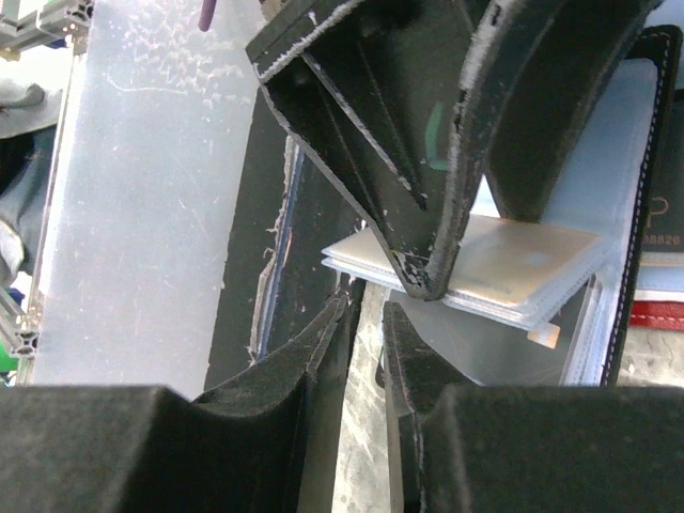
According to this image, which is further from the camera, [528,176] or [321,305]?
[321,305]

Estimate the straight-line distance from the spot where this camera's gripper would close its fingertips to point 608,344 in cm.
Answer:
8.4

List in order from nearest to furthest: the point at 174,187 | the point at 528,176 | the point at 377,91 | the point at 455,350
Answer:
the point at 377,91 < the point at 528,176 < the point at 455,350 < the point at 174,187

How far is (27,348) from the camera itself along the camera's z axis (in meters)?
0.613

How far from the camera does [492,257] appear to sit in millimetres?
149

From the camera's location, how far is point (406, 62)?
10.3cm

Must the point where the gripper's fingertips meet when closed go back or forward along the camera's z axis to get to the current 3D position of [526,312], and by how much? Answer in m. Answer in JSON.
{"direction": "back", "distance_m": 0.027}

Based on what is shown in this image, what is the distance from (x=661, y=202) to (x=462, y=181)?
88mm

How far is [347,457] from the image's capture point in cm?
24.2

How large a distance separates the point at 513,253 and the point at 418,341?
0.062 metres

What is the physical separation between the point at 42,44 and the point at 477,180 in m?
0.846

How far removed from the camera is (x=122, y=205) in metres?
0.463

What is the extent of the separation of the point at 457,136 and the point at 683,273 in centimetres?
10.2

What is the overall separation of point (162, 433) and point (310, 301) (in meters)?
0.236

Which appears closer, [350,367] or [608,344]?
[608,344]

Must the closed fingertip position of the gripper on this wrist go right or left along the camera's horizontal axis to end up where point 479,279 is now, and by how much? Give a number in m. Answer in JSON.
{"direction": "right", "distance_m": 0.035}

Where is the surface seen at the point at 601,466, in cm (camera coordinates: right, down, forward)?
(1.7, 1.4, 2.9)

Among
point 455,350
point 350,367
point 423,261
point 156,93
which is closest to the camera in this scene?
point 423,261

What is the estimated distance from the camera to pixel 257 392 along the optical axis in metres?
0.077

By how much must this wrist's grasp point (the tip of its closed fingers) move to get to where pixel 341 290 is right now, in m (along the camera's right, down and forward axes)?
(-0.007, 0.000, 0.105)

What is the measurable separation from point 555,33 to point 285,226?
19.2 centimetres

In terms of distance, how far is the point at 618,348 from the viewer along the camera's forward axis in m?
0.149

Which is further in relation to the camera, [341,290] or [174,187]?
[174,187]

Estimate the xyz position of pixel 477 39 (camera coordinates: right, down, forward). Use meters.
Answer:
(0.023, -0.037, 0.076)

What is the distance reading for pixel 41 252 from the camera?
0.638m

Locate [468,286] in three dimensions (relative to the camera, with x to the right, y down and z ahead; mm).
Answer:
(38, 9, 136)

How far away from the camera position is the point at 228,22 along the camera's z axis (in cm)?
35.6
